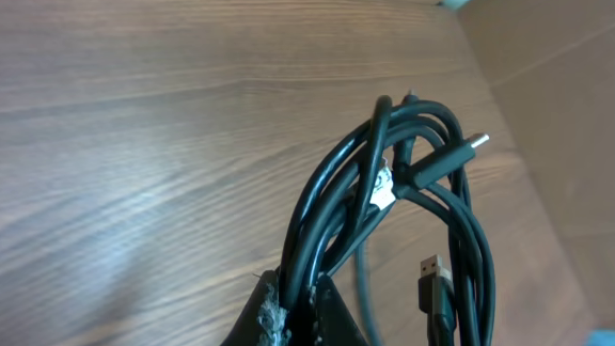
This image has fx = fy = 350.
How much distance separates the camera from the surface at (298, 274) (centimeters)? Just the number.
9
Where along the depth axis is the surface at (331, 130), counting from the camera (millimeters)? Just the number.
520
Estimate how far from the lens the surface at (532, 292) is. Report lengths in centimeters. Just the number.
68
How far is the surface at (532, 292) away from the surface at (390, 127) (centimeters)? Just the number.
74
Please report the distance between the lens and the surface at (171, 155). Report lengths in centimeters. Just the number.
38
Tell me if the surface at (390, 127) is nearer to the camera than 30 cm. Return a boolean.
true
